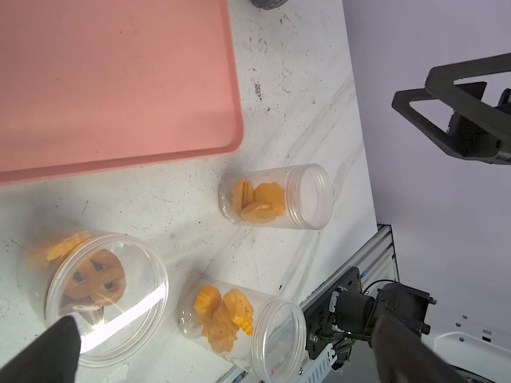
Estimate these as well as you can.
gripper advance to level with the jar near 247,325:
0.109 meters
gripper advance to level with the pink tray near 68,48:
0.219 meters
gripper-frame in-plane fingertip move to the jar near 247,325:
0.015 meters to the right, then 0.145 meters down
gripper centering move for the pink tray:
0.147 meters to the left, then 0.058 meters up
